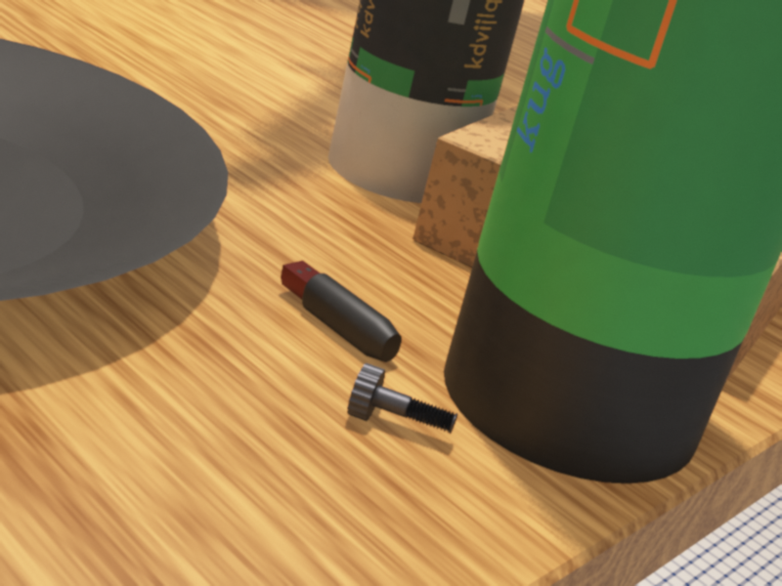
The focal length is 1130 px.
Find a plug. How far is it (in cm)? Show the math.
Location: (342, 311)
Edge pixels: (327, 326), (352, 293)
Size in the image = sqrt((352 - 327)**2 + (326 - 293)**2) = 41 px
True size ~ 1.2 cm
Distance = focal length * true size / size in the image = 1130 * 1.2 / 41 = 33.1 cm
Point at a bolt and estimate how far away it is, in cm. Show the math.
Location: (393, 401)
Edge pixels: (353, 387), (454, 424)
Size in the image = sqrt((454 - 353)**2 + (424 - 387)**2) = 108 px
True size ~ 2.8 cm
Distance = focal length * true size / size in the image = 1130 * 2.8 / 108 = 29.3 cm
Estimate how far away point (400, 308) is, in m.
0.35
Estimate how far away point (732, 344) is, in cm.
28.8
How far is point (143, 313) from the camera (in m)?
0.32
